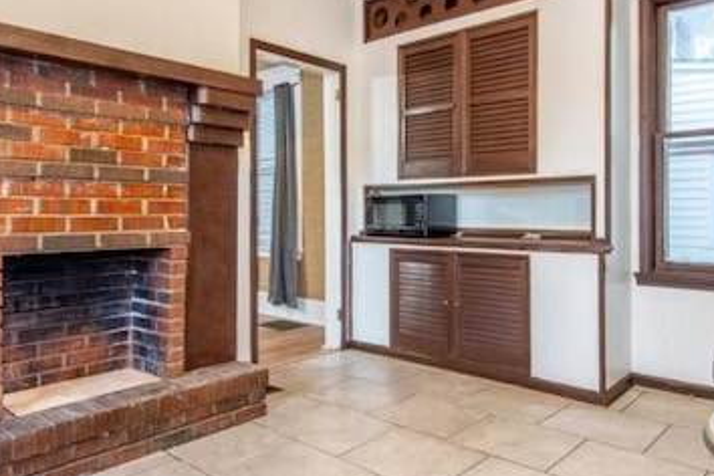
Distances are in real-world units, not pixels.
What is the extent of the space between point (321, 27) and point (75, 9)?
196 centimetres

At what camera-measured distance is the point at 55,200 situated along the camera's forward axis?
7.26ft

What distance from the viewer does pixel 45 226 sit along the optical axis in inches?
86.2

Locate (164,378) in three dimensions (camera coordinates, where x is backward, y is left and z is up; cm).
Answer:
(-267, 87, -62)

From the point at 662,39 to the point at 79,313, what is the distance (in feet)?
11.3

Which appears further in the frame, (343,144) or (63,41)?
(343,144)

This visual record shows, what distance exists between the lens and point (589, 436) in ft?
9.08

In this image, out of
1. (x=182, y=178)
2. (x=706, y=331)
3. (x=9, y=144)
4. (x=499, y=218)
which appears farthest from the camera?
(x=499, y=218)

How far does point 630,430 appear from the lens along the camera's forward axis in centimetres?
284

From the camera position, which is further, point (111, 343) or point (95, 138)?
point (111, 343)

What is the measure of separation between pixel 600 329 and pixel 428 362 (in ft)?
3.68

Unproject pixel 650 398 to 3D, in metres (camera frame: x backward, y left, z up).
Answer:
(-3.30, -1.57, -0.85)

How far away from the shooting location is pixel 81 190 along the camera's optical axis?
2.29m

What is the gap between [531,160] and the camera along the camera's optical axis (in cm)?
349

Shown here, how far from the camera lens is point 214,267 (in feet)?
9.30

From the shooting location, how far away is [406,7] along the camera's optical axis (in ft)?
13.2

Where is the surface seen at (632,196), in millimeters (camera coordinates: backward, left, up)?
(-3432, -1575, 248)

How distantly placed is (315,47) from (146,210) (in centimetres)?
197

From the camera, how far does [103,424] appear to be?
227cm

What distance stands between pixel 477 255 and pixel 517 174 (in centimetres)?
54

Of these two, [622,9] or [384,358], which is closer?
[622,9]

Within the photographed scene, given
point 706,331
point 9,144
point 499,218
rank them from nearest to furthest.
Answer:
point 9,144 < point 706,331 < point 499,218

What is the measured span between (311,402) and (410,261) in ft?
3.97
